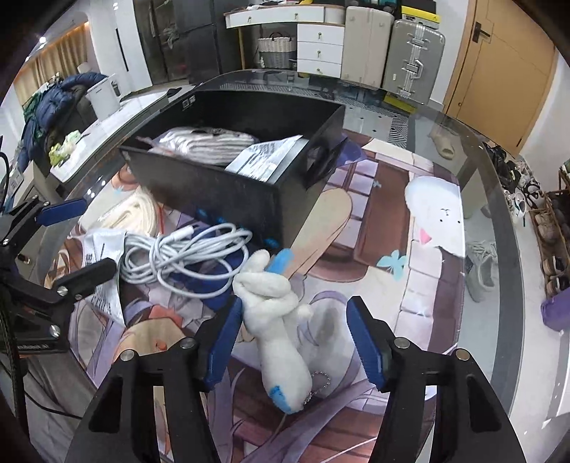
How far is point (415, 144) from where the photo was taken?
1.479ft

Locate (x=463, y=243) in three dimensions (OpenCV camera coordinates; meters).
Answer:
(0.167, -0.003, 0.171)

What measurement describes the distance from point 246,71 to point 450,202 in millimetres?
604

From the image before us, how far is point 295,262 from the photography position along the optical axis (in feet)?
0.530

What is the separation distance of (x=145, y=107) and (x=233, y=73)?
0.465 m

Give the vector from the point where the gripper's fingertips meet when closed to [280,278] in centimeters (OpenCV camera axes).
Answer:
(-0.9, -1.9, -1.2)

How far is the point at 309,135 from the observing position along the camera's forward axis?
19.0cm

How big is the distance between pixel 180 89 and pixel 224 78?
1874 millimetres

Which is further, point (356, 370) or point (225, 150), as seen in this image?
point (225, 150)

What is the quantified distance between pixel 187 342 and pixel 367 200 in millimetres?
182

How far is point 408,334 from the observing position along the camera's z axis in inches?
5.21

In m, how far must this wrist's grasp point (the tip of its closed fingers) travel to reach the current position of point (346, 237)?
0.074

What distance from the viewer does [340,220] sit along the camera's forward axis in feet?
0.593

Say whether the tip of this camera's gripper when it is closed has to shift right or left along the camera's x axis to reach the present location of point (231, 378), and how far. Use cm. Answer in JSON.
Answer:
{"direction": "left", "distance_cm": 4.2}

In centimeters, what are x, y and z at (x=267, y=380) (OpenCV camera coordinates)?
(-1.4, 6.8, 9.5)

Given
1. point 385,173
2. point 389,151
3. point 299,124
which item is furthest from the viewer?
point 389,151

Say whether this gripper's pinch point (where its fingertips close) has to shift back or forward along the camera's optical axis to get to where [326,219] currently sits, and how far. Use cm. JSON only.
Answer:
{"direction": "forward", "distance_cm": 5.2}

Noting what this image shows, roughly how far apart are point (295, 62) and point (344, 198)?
1.768 meters

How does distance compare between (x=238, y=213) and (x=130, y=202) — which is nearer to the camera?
(x=238, y=213)

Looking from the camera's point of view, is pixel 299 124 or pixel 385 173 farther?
pixel 385 173

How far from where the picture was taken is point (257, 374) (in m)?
0.121

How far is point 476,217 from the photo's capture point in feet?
2.510

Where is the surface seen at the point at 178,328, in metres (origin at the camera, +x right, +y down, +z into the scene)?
(-0.084, 0.059, 0.133)

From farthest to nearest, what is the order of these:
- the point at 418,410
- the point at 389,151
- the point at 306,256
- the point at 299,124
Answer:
1. the point at 389,151
2. the point at 299,124
3. the point at 306,256
4. the point at 418,410

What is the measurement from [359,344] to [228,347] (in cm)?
6.0

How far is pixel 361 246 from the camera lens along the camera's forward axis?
169 mm

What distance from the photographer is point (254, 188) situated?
0.350 feet
